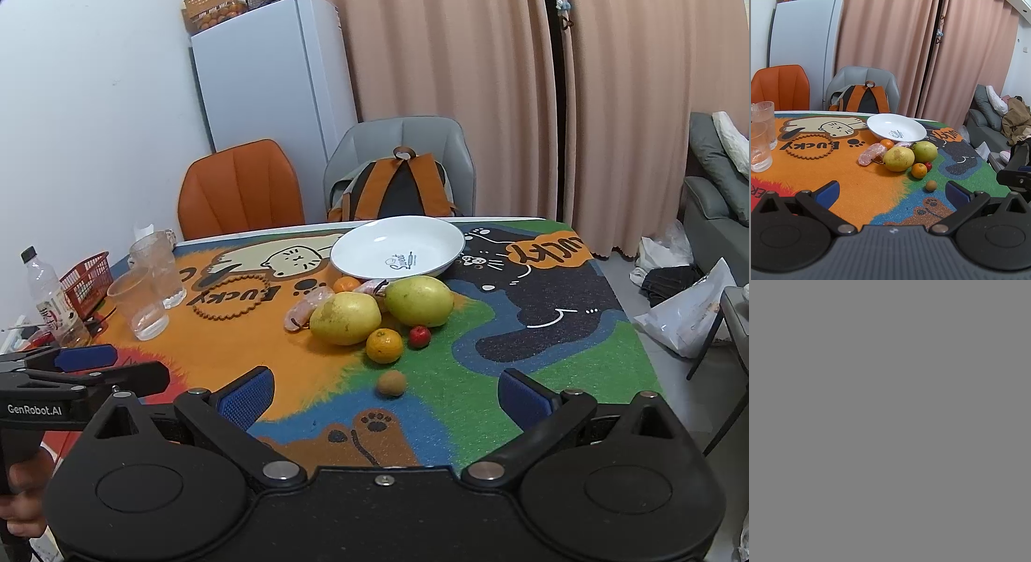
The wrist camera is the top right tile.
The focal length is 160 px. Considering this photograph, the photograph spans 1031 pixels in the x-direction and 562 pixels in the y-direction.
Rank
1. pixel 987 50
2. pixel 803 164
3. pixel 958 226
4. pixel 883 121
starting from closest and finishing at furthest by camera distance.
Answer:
pixel 958 226 → pixel 803 164 → pixel 883 121 → pixel 987 50

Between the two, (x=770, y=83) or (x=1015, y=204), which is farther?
(x=770, y=83)

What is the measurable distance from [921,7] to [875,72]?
1.113 metres

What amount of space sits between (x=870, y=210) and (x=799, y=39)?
121.1cm

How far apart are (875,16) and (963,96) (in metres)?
1.484

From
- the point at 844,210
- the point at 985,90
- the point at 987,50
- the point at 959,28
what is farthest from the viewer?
the point at 985,90

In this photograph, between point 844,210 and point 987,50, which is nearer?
point 844,210

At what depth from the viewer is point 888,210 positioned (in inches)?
11.43

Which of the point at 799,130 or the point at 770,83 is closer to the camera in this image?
the point at 799,130

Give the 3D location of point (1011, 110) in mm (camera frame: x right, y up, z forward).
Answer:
(1643, 412, 1708)

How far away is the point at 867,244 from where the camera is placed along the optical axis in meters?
0.050

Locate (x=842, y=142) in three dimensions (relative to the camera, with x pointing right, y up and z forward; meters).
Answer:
(-0.146, -0.007, 0.464)

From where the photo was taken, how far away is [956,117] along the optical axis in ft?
6.926

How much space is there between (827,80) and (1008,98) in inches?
96.32

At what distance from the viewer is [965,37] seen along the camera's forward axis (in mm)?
1500

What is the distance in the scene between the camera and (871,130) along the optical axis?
0.476 metres

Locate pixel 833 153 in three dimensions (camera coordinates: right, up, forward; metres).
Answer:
(-0.154, -0.035, 0.411)

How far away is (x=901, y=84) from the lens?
67.74 inches

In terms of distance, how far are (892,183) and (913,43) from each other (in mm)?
1623

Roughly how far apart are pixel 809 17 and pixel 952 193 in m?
1.306

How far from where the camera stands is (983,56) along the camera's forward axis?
5.564 ft

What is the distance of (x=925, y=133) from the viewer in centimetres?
52.3

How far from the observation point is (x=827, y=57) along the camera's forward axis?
1004mm
